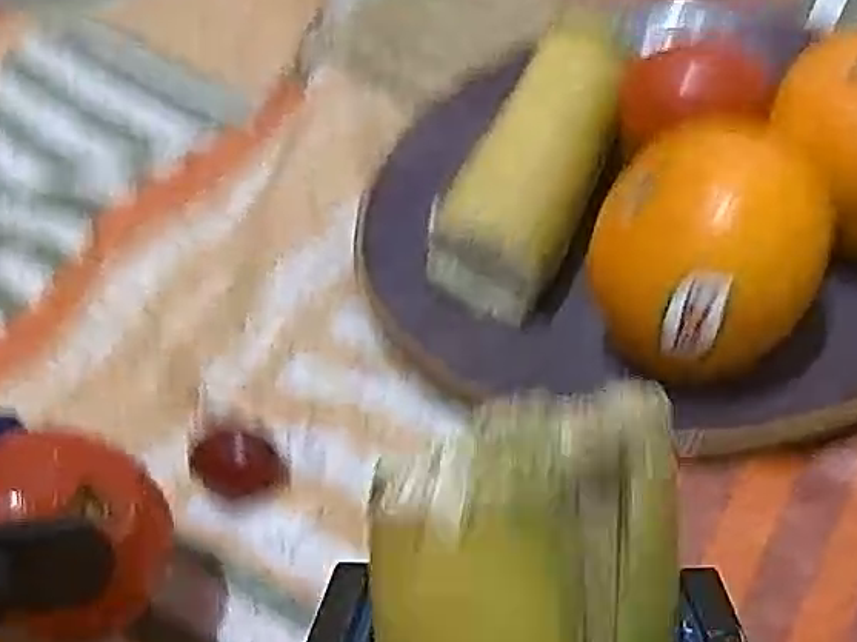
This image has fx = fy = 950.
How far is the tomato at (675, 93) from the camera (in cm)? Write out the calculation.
True size ≈ 4.7 cm
Edge pixels: (618, 108), (769, 69)
Size in pixels = √((769 - 618)² + (108 - 69)²) = 156 px
Distance from the camera = focal length × true size / size in pixels = 950 × 4.7 / 156 = 28.6 cm
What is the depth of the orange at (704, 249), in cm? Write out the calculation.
True size ≈ 5.5 cm
Edge pixels: (605, 200), (812, 303)
Size in pixels = √((812 - 605)² + (303 - 200)²) = 231 px
Distance from the camera = focal length × true size / size in pixels = 950 × 5.5 / 231 = 22.6 cm
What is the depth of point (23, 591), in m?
0.150
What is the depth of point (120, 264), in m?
0.307
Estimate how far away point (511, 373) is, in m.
0.239
